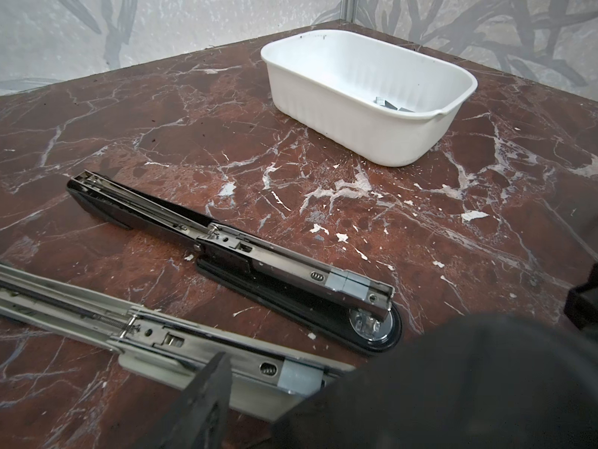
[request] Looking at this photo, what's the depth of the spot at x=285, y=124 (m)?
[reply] 0.338 meters.
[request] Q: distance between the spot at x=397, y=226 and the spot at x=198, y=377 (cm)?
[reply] 19.5 centimeters.
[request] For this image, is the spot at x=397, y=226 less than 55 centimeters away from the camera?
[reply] Yes.
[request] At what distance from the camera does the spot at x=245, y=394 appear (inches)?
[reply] 5.5 inches.
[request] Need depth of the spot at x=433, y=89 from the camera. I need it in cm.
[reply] 31.9 centimeters.
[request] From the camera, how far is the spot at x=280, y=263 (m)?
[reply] 0.171 meters.
